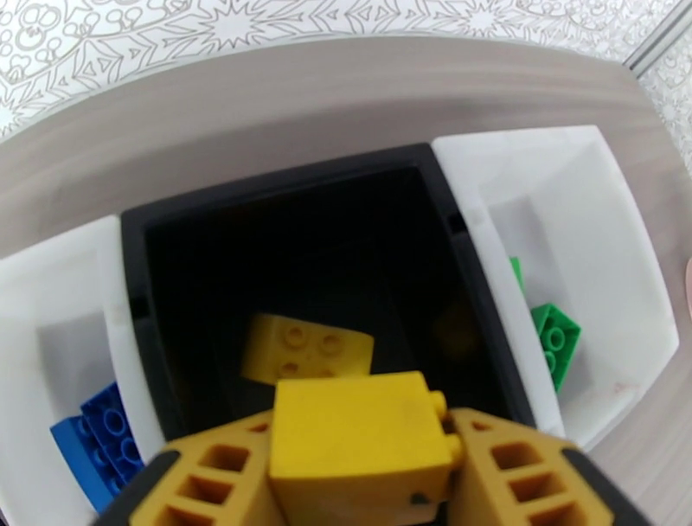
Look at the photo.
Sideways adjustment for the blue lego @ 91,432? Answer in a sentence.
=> I need to move sideways to line up with the blue lego @ 91,432, and the move is 5.3 inches to the left.
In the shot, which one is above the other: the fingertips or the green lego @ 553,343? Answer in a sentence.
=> The green lego @ 553,343 appears above the fingertips in the shot.
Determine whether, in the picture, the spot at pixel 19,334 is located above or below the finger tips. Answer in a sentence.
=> The spot at pixel 19,334 appears above the finger tips in the picture.
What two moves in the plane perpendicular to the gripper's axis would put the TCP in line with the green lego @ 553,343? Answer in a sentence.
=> To center the green lego @ 553,343 on the tool axis, the gripper moves 4.3 inches to the right and 1.9 inches down.
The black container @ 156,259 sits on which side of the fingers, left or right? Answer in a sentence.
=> To grasp the black container @ 156,259, the jaws have to slide left.
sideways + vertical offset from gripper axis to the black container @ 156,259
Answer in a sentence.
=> The in-plane displacement from the gripper axis to the black container @ 156,259 amounts to 2.8 inches to the left and 1.3 inches up.
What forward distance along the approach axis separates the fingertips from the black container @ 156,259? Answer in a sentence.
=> The remaining forward travel before the fingers are even with the black container @ 156,259 is 1.5 inches.
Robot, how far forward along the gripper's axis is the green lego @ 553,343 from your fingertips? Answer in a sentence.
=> For the fingertips to be even with the green lego @ 553,343, the arm must advance 3.2 inches.
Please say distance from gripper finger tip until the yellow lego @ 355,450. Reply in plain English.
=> Straight-line range from the fingertips to the yellow lego @ 355,450: 1.1 inches.
